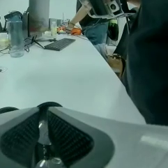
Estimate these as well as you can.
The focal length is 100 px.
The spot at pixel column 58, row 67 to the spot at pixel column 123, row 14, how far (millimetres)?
318 millimetres

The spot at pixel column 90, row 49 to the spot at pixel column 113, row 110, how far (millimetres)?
553 millimetres

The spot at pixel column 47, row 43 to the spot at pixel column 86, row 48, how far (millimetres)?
335 millimetres

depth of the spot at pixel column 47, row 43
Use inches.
31 inches

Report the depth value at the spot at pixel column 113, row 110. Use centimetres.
29 centimetres

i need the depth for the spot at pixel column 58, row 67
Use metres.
0.45 metres

